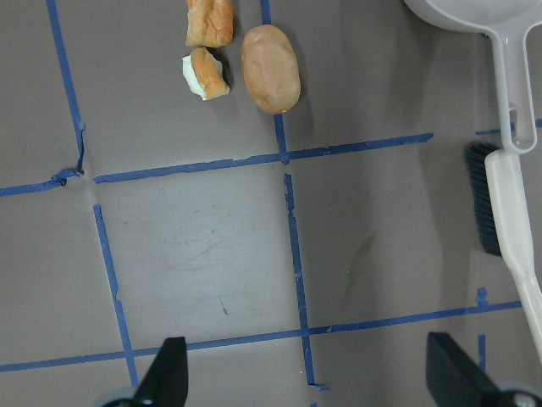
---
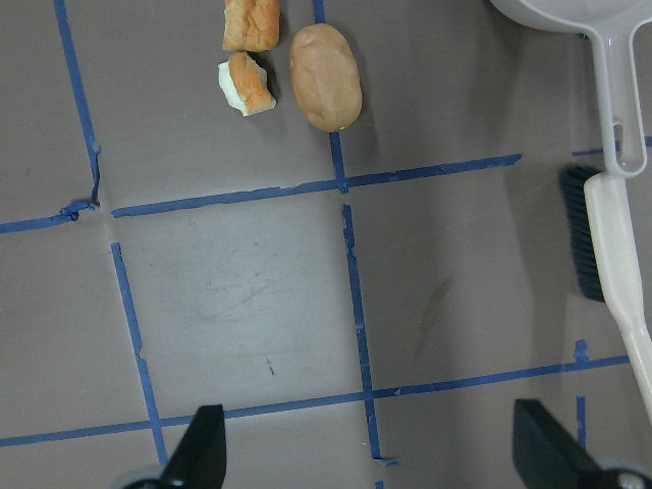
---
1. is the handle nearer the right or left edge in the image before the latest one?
Right.
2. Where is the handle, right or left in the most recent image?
Right.
